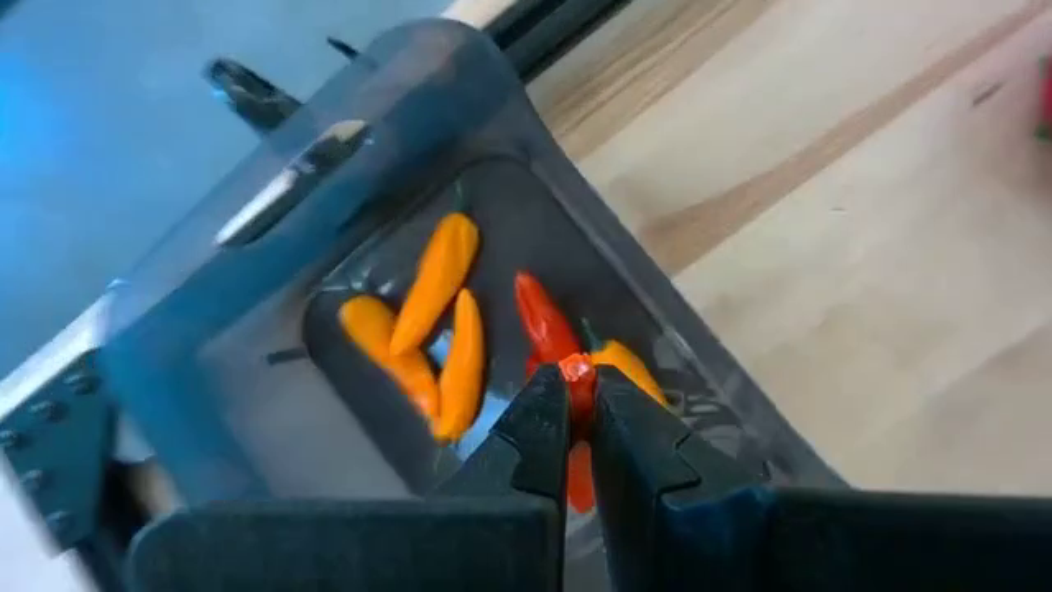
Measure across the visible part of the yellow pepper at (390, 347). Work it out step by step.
Actual size ≈ 5.3 cm
Edge pixels: (348, 299), (438, 402)
Apparent size = √((438 - 348)² + (402 - 299)²) = 137 px
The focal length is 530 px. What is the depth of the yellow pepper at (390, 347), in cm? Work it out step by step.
Distance from the camera = focal length · actual size / apparent size = 530 · 5.3 / 137 = 20.5 cm
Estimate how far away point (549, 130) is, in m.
0.207
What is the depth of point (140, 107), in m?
0.238
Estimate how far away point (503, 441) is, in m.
0.072
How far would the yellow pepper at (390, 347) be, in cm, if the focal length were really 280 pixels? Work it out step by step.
Distance from the camera = focal length · actual size / apparent size = 280 · 5.3 / 137 = 10.8 cm
